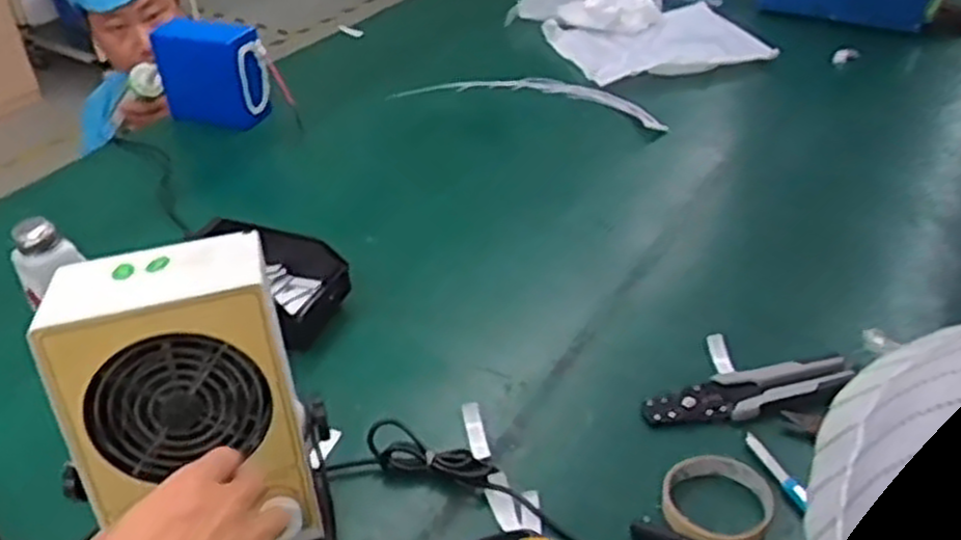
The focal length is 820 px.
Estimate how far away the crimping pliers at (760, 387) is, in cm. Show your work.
Edges: (640, 412), (855, 373)
Physical span parallel to the image plane: about 20.1 cm
Span in the image = sqrt((855 - 640)^2 + (412 - 373)^2) = 219 px
Distance = focal length * physical span / span in the image = 820 * 20.1 / 219 = 75.3 cm
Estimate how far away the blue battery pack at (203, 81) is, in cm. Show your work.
Edges: (159, 75), (269, 75)
Physical span parallel to the image plane: about 16.5 cm
Span in the image = 269 - 159 = 110 px
Distance = focal length * physical span / span in the image = 820 * 16.5 / 110 = 123.0 cm
